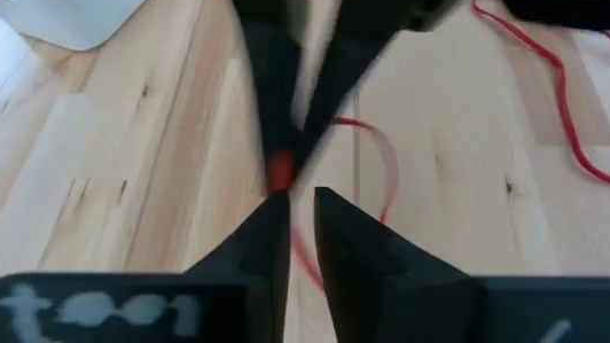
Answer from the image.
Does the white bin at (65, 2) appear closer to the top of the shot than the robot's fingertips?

yes

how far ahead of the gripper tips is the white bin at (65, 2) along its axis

around 19.2 cm

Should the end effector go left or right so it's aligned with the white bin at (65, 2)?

left

